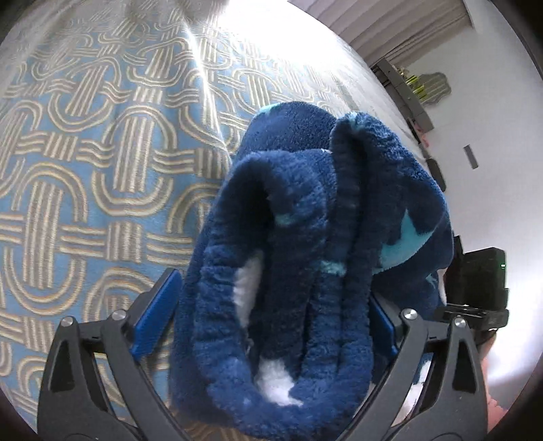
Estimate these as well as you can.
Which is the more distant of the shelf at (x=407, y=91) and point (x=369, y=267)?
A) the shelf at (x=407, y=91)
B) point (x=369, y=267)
A
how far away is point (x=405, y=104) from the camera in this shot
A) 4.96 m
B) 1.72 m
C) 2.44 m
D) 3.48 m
B
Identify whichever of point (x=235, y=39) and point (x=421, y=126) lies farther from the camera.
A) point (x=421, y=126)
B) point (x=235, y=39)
A
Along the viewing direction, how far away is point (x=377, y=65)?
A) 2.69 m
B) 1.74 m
B
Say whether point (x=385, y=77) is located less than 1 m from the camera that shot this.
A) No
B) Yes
A
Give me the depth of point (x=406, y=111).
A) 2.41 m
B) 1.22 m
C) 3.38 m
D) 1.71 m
D
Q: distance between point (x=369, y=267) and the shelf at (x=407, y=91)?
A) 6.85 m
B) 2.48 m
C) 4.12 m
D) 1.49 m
B
